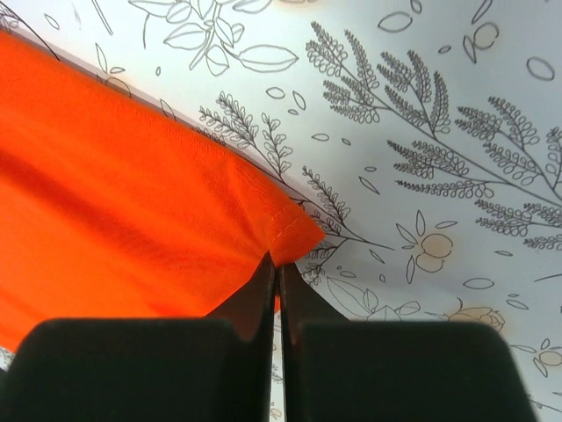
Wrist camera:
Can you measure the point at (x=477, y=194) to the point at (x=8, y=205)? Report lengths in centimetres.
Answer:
23.5 cm
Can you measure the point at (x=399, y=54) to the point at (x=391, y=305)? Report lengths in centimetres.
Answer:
9.7 cm
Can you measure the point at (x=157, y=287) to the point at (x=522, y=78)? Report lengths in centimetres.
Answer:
17.8 cm
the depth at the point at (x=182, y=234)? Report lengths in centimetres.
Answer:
16.0 cm
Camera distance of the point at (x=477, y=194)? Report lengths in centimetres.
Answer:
11.0 cm
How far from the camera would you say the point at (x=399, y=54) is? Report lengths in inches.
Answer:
3.9 in
